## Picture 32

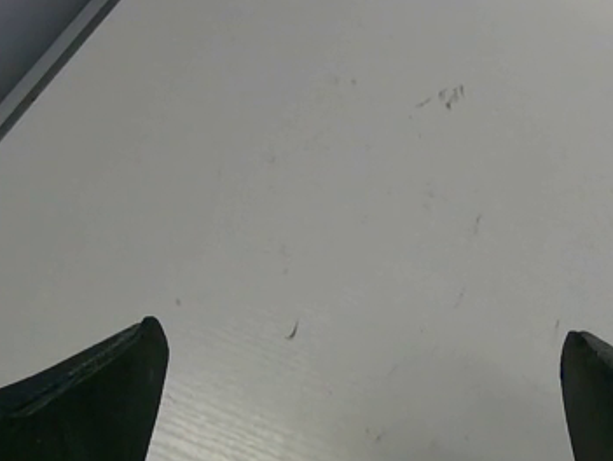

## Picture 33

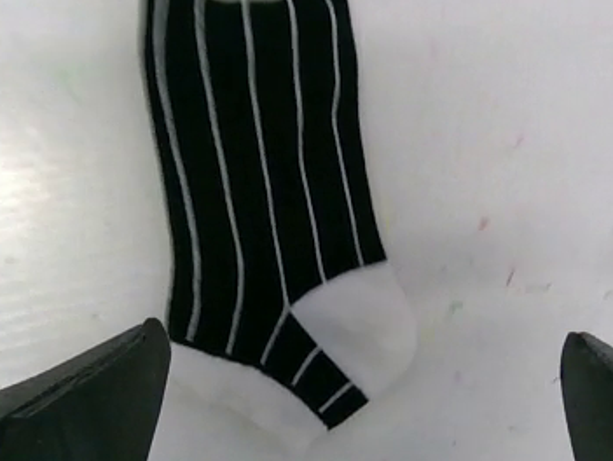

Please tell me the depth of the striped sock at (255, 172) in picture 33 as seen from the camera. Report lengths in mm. 264 millimeters
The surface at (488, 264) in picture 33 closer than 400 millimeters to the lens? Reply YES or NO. YES
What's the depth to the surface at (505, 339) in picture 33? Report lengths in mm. 296 millimeters
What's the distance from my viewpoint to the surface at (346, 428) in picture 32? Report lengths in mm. 381 millimeters
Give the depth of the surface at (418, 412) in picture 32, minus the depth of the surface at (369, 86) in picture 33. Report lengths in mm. 104 millimeters
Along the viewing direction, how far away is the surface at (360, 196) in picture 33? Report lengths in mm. 279 millimeters
